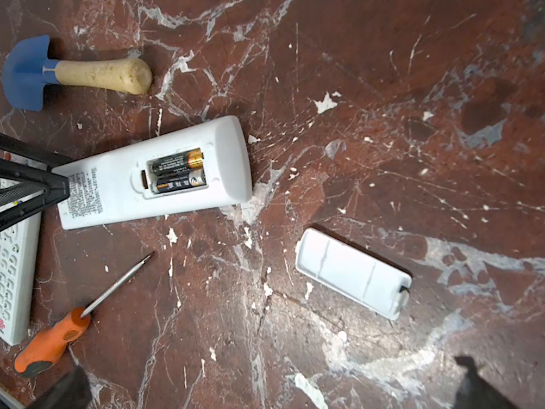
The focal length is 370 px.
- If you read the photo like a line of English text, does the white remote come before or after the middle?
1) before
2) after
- 1
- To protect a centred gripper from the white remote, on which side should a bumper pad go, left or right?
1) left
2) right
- 1
